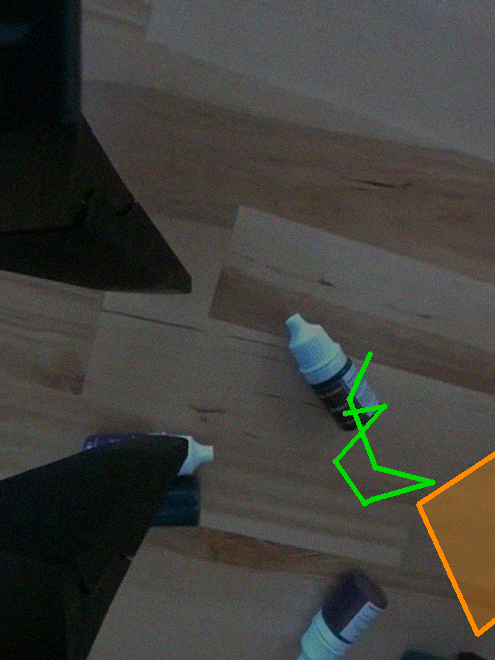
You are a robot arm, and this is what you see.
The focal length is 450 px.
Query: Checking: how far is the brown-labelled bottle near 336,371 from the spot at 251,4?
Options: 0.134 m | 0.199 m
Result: 0.134 m
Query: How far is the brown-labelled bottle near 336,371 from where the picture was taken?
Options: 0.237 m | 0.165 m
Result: 0.165 m
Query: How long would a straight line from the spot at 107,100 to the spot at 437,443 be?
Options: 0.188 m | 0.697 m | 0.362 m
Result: 0.188 m
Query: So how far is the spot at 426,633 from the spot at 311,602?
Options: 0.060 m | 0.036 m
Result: 0.060 m
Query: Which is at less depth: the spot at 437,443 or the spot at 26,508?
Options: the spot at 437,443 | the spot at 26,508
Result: the spot at 26,508
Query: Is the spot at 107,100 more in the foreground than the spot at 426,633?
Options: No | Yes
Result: Yes
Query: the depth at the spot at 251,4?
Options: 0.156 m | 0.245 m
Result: 0.156 m
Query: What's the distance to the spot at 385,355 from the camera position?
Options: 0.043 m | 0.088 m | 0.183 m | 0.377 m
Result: 0.183 m
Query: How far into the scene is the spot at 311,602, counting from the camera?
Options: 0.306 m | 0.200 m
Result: 0.200 m
